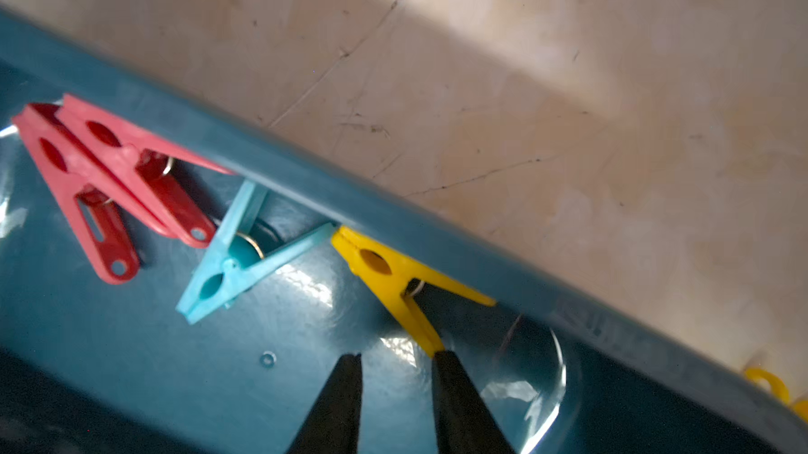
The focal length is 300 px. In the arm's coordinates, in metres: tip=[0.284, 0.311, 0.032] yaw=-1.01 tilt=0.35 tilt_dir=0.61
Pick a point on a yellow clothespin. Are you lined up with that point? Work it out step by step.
Yellow clothespin: pixel (398, 281)
Going straight down, the gripper lands at: (394, 343)
Error right in the picture ≈ 0.002 m
Error up in the picture ≈ 0.027 m
Picture right, in the arm's axes = (cos(yaw), sin(yaw)) = (cos(-1.01), sin(-1.01)) = (0.532, -0.847)
Picture up, in the arm's axes = (-sin(yaw), cos(yaw)) = (0.847, 0.532)
Move = error right × picture right + error up × picture up = 0.002 × (0.532, -0.847) + 0.027 × (0.847, 0.532) = (0.024, 0.013) m
Goal = tip + move = (0.284, 0.311) + (0.024, 0.013) = (0.308, 0.324) m
Length of the move = √(0.024² + 0.013²) = 0.027 m
Lined up (within 0.02 m)? 0.027 ≥ 0.02, so no
